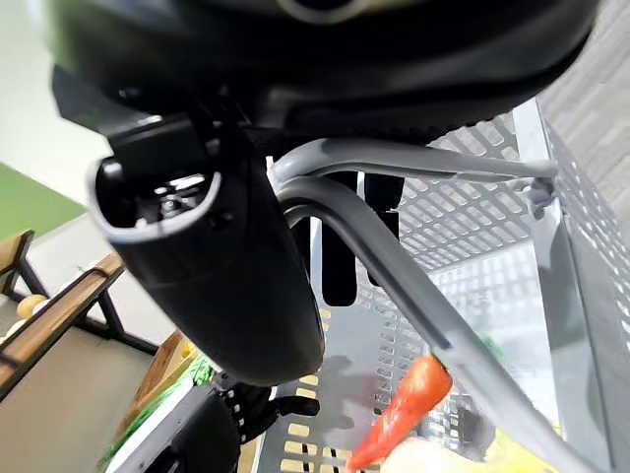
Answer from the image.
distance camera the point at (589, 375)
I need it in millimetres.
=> The camera is 130 millimetres from the point at (589, 375).
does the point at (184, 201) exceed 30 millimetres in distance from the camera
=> yes
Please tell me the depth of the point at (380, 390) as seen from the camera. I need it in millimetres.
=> I'd say 351 millimetres.
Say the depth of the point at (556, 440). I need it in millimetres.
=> Looks like 85 millimetres.
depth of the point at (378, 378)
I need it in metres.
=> About 0.355 metres from the camera.
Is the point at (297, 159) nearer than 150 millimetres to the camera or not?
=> yes
